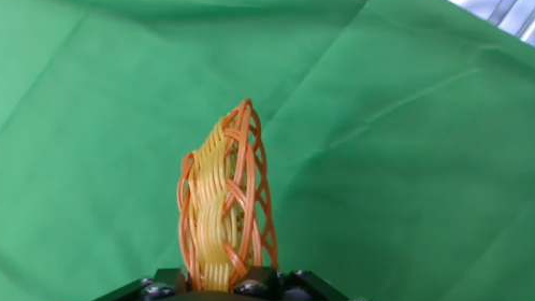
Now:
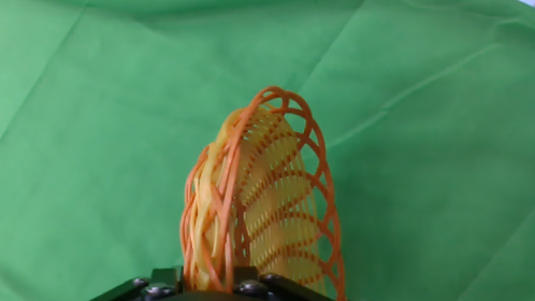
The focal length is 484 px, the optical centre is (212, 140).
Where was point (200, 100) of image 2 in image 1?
[192, 103]
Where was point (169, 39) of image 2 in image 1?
[167, 43]
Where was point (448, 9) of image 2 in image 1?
[433, 31]
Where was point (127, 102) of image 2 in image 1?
[123, 101]
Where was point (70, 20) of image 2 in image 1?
[75, 19]
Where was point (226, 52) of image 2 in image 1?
[220, 59]
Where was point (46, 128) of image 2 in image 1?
[45, 120]
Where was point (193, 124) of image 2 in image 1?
[185, 125]
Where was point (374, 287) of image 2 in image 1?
[347, 293]
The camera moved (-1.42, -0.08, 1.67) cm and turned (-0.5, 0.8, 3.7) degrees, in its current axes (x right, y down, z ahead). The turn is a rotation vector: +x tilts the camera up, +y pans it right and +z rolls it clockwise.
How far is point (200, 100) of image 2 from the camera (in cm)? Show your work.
In image 1: (192, 103)
Lens distortion: small
Corrected for the turn = (192, 103) rotated by (0.5, -0.8, -3.7) degrees = (183, 100)
Parallax in x = 183 - 200 = -17 px
Pixels from centre = 183 - 212 = -29 px
Depth = (focal length * move right - pixels from centre * move ahead) / parallax = (484 * (-1.42) - (-29) * 1.67) / (-17) = (-687.28 - (-48.43)) / (-17) = -638.85 / (-17) = 37.6 cm
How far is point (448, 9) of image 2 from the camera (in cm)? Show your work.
In image 1: (433, 31)
Lens distortion: small
Corrected for the turn = (433, 31) rotated by (0.5, -0.8, -3.7) degrees = (418, 13)
Parallax in x = 418 - 448 = -30 px
Pixels from centre = 418 - 212 = 206 px
Depth = (focal length * move right - pixels from centre * move ahead) / parallax = (484 * (-1.42) - 206 * 1.67) / (-30) = (-687.28 - 344.02) / (-30) = -1031.3 / (-30) = 34.4 cm
